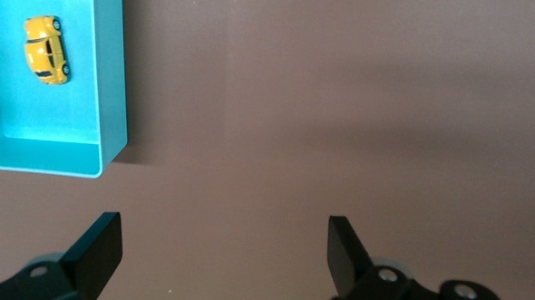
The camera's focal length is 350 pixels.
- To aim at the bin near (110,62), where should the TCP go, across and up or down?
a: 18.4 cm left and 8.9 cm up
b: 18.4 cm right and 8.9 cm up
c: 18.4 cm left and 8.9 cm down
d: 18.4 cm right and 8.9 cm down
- a
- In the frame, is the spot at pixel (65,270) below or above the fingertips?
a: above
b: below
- b
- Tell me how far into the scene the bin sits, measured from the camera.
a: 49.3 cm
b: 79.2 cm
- a
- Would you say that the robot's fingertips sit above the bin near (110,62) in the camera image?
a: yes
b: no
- b
